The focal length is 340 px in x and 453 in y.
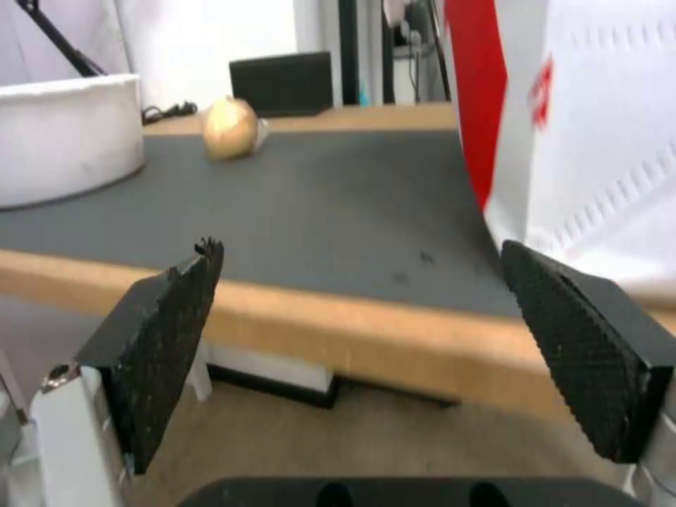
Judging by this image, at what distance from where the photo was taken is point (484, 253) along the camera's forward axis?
248mm

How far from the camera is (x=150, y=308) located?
0.287ft

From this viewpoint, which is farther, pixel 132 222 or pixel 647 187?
pixel 132 222

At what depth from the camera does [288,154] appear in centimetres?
51.7

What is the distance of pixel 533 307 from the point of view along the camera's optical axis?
0.107 m

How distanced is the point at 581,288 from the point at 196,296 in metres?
0.110

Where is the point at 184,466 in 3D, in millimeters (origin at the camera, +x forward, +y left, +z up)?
(1106, 502, -521)

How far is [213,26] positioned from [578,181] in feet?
3.072

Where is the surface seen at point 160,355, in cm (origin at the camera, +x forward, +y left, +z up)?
(8.8, 4.6, -2.0)

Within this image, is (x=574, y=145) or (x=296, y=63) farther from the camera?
(x=296, y=63)

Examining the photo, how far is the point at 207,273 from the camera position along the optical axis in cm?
11.5

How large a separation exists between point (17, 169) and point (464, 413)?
1.173 m

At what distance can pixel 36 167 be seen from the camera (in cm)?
37.9

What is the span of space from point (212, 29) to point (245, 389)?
937 mm

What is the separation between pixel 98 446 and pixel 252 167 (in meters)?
0.443

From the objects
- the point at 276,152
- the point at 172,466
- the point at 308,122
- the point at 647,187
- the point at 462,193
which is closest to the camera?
the point at 647,187

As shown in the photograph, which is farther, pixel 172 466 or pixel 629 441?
pixel 172 466

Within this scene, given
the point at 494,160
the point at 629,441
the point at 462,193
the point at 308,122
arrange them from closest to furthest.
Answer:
the point at 629,441, the point at 494,160, the point at 462,193, the point at 308,122

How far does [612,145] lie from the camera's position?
16.4cm

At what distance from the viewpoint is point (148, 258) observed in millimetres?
303

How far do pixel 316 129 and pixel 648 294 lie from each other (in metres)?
0.538

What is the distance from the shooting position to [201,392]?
1309 mm

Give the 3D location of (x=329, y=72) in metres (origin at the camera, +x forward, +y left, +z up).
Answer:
(0.800, 0.022, 0.316)
